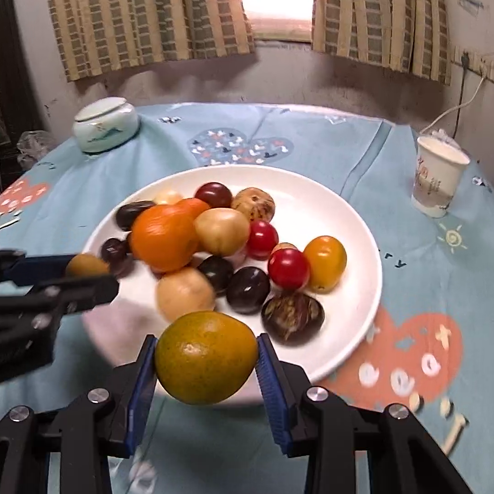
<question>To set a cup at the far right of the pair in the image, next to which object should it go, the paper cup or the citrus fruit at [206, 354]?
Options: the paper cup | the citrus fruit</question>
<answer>the paper cup</answer>
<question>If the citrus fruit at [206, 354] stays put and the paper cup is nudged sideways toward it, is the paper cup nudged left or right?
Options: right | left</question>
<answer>left</answer>
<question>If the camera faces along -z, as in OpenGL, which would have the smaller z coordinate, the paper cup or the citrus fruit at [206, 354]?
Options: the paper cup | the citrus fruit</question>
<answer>the paper cup</answer>
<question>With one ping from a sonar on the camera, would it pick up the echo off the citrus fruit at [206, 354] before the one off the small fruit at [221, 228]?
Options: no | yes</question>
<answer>yes</answer>
